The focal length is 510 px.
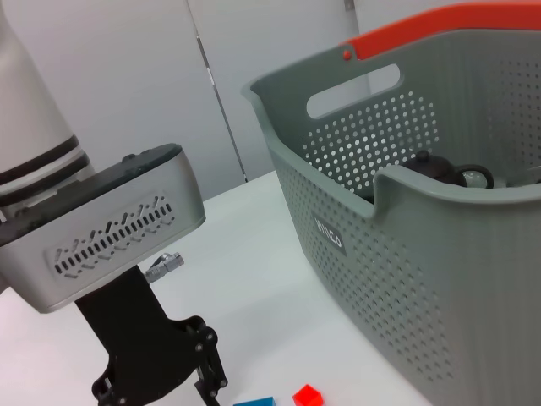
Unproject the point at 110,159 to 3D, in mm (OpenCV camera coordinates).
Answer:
(-260, -74, 810)

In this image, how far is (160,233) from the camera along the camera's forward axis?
0.950ft

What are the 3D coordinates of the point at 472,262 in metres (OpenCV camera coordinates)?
(0.090, 0.026, 0.236)

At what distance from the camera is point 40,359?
534 mm

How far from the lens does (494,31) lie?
505 millimetres

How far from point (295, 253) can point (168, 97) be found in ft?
1.20

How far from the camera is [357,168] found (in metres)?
0.58

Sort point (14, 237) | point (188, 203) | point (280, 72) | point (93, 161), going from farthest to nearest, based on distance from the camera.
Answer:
point (93, 161) → point (280, 72) → point (188, 203) → point (14, 237)

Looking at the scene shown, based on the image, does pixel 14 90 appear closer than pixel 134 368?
Yes

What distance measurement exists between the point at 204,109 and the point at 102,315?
1.835ft

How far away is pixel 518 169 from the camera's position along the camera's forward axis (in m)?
0.55

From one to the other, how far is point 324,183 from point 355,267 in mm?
69

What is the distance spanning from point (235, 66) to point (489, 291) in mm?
637

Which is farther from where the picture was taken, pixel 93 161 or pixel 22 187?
pixel 93 161

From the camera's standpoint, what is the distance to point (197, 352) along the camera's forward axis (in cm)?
34.3

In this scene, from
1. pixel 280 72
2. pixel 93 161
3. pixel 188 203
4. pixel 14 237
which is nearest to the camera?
pixel 14 237

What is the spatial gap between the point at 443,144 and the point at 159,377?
428 mm

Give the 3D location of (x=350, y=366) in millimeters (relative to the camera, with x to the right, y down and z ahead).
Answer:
(59, 128, 409)

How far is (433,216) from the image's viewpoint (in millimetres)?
238

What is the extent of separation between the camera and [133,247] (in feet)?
0.93

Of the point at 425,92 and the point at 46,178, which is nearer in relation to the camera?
the point at 46,178

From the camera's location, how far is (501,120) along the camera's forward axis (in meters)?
0.54

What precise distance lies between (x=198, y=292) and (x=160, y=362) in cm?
23.4
